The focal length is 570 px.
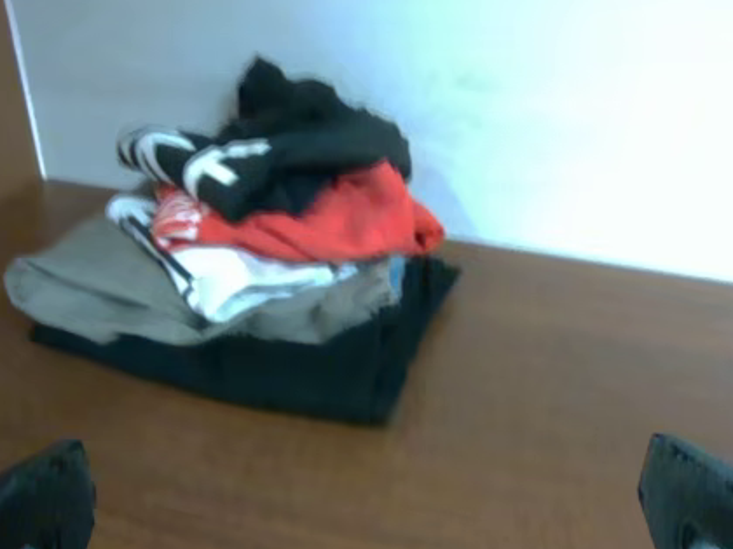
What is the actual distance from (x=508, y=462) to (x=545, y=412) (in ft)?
0.196

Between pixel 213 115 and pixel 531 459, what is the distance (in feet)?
1.623

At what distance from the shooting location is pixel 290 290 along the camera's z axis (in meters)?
0.411

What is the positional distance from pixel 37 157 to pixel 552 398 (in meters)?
0.679

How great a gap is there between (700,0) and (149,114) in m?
0.574

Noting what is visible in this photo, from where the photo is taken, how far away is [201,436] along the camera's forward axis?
36.1 centimetres

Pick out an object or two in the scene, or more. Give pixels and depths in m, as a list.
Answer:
- clothes [309, 126]: 0.468 m

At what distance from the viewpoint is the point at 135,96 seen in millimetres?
653

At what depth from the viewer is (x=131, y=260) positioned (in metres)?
0.431

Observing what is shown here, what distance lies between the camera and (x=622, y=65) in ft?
1.699

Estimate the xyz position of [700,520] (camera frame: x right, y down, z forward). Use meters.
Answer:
(0.047, 0.035, 0.079)

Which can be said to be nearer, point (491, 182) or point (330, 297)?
point (330, 297)

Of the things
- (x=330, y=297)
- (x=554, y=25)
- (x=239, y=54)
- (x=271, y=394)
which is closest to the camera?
(x=271, y=394)

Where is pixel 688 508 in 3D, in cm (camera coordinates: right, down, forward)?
(4.7, 3.4, 8.1)

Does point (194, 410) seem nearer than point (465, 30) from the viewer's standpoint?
Yes

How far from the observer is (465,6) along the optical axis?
20.74 inches

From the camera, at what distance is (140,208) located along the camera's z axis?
464mm

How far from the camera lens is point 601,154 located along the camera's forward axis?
0.561 metres
